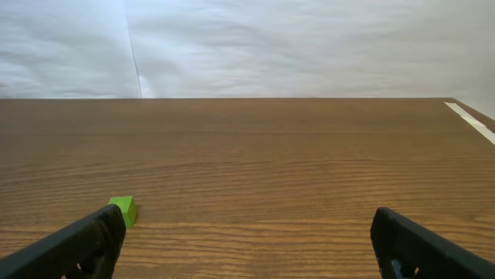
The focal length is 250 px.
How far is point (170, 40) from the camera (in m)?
0.554
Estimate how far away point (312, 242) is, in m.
0.287
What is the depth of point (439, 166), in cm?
40.7
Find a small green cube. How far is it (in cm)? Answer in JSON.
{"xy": [124, 201], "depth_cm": 30.2}
